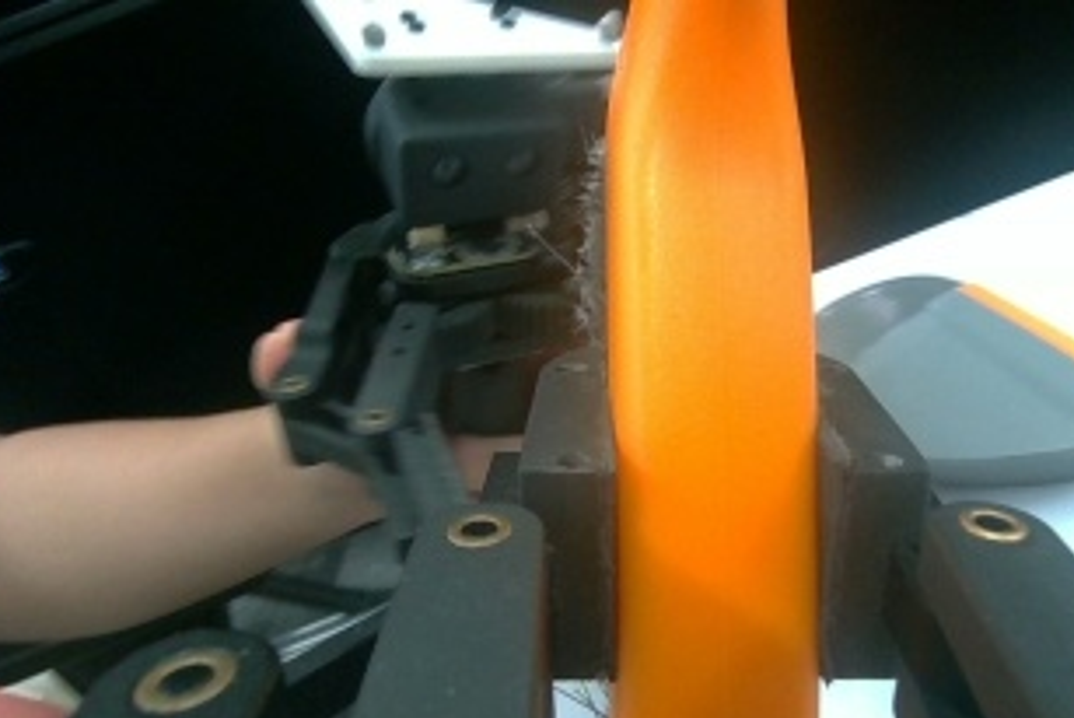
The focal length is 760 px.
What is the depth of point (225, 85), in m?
0.81
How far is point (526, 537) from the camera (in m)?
0.07
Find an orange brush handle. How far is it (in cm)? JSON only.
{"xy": [704, 176], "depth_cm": 7.7}
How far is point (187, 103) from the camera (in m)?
0.81
